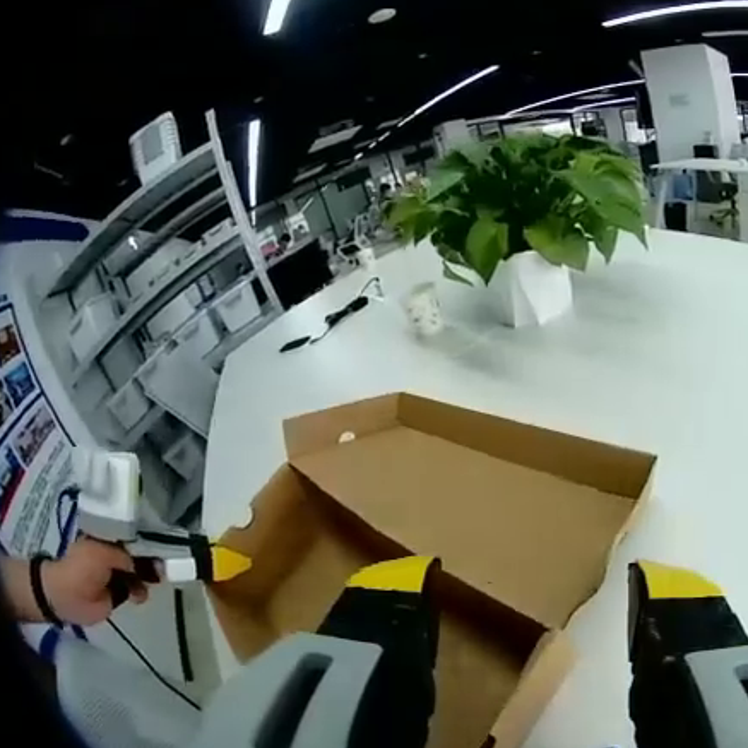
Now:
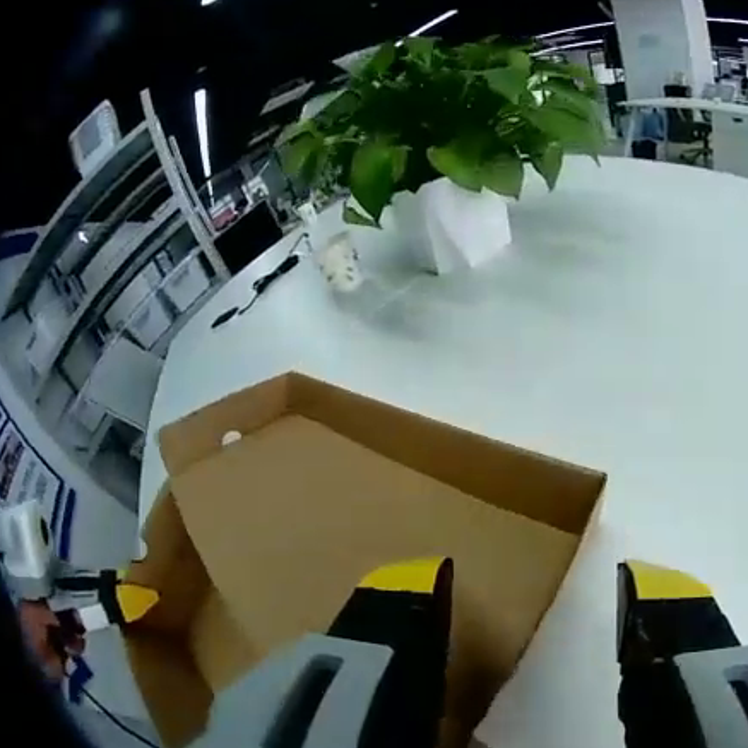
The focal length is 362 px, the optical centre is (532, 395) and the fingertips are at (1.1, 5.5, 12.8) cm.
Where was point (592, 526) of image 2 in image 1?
[648, 490]
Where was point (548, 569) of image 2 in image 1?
[607, 530]
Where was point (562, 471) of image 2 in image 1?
[620, 454]
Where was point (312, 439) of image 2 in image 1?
[419, 444]
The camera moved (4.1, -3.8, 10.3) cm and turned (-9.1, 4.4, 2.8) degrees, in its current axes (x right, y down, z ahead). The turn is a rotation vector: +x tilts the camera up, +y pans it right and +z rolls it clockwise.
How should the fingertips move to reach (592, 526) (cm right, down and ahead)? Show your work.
Same point in image 1: (648, 490)
Lens distortion: small
Corrected for the turn = (648, 490) rotated by (9.1, -4.4, -2.8) degrees = (618, 424)
Shift in y = 424 - 526 = -102 px
Pixels from centre = 424 - 395 = 29 px
Depth = (focal length * move down - pixels from centre * move ahead) / shift = (362 * (-3.8) - 29 * 10.3) / (-102) = (-1375.6 - 298.7) / (-102) = -1674.3 / (-102) = 16.4 cm
Right of the camera ≈ 2.9 cm
Down from the camera ≈ 6.3 cm
Offset = (right, down, depth) - fingertips = (2.9, 6.3, 16.4) - (1.1, 5.5, 12.8) = (1.8, 0.8, 3.6) cm
Is that point where the fingertips would close? no
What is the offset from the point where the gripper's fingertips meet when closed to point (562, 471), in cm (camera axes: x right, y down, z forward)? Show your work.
Same point in image 1: (620, 454)
Lens distortion: small
Corrected for the turn = (620, 454) rotated by (9.1, -4.4, -2.8) degrees = (591, 392)
Shift in y = 392 - 471 = -79 px
Pixels from centre = 392 - 395 = -3 px
Depth = (focal length * move down - pixels from centre * move ahead) / shift = (362 * (-3.8) - (-3) * 10.3) / (-79) = (-1375.6 - (-30.9)) / (-79) = -1344.7 / (-79) = 17.0 cm
Right of the camera = (x - centre x) * depth / focal length = (562 - 532) * 17.0 / 362 = 1.4 cm
Down from the camera = (y - centre y) * depth / focal length = (471 - 395) * 17.0 / 362 = 3.6 cm
Offset = (right, down, depth) - fingertips = (1.4, 3.6, 17.0) - (1.1, 5.5, 12.8) = (0.3, -1.9, 4.2) cm
Is that point where the fingertips would close? no
